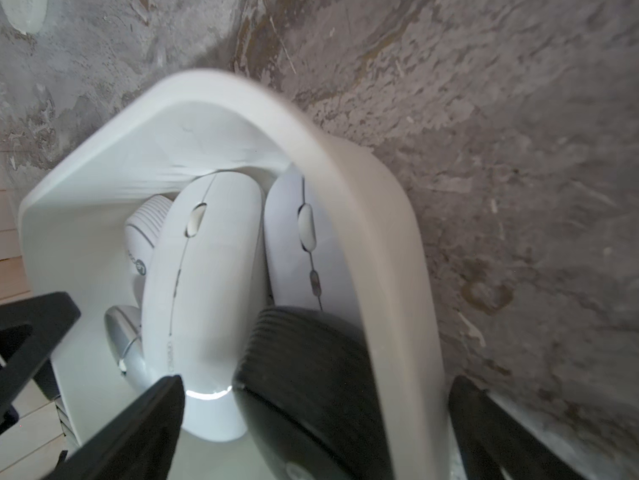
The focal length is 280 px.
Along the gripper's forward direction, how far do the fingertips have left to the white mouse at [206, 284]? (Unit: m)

0.028

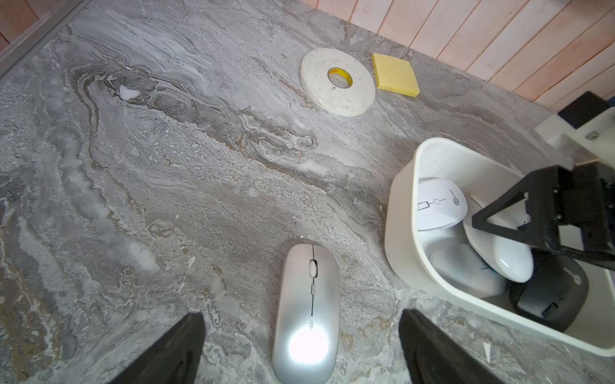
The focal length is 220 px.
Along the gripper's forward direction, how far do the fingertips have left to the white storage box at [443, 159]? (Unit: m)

0.187

